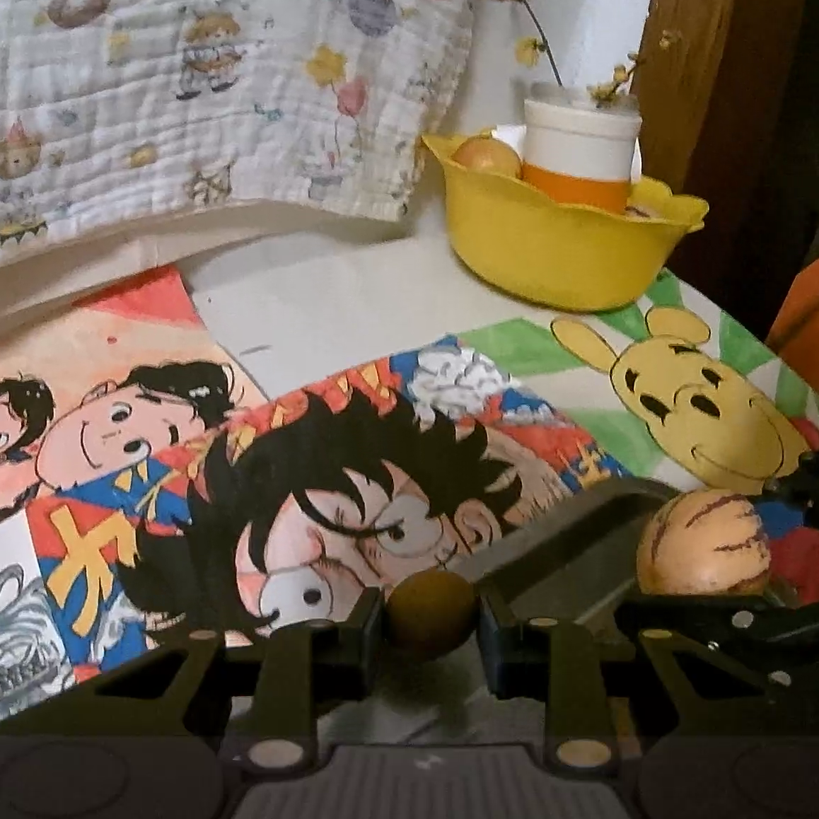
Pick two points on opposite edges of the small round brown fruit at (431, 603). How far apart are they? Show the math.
Actual span ≈ 2.5 cm
Opposite edges: (429, 571), (435, 658)
Span in the image = √((435 - 429)² + (658 - 571)²) = 87 px
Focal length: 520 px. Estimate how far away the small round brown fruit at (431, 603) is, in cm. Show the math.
Distance from the camera = focal length · actual span / span in the image = 520 · 2.5 / 87 = 14.9 cm
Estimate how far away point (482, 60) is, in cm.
33.3
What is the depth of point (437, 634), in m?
0.139
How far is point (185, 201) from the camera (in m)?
0.266
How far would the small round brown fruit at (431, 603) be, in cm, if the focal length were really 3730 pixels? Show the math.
Distance from the camera = focal length · actual span / span in the image = 3730 · 2.5 / 87 = 107.2 cm
